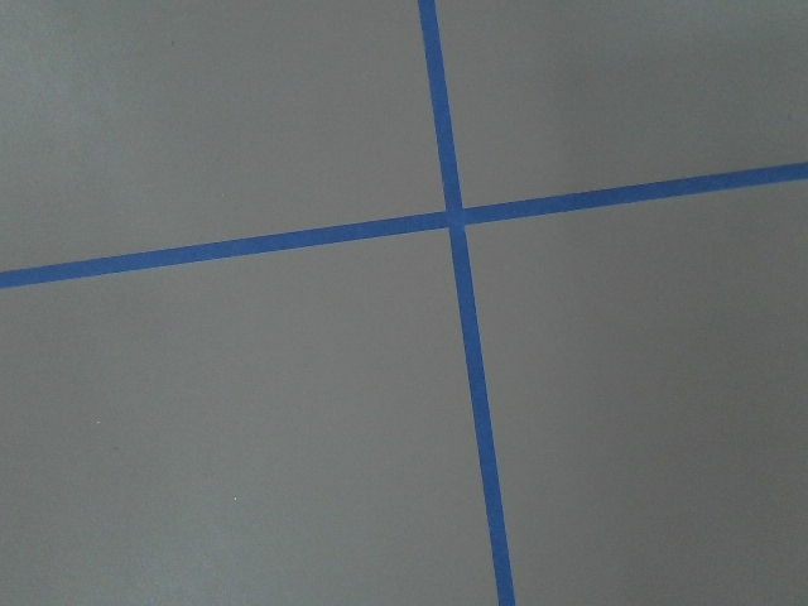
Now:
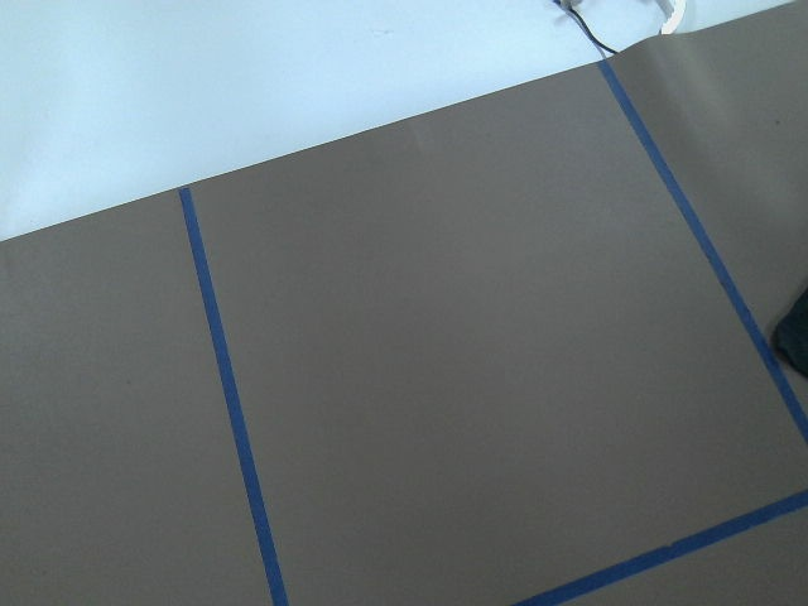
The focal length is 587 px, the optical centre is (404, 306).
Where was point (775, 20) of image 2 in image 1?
out of view
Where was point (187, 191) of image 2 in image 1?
out of view
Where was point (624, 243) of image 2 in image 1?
out of view
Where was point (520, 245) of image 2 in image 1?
out of view
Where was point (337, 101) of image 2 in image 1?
out of view
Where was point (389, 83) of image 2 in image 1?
out of view
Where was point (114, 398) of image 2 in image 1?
out of view
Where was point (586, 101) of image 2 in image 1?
out of view
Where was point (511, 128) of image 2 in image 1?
out of view
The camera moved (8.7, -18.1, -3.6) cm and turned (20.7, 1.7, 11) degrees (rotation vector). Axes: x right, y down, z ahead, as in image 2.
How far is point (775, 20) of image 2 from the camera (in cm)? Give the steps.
In image 1: out of view, so can't triangulate
Depth ≈ 55.9 cm
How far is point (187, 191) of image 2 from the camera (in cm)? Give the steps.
In image 1: out of view, so can't triangulate
Depth ≈ 51.1 cm
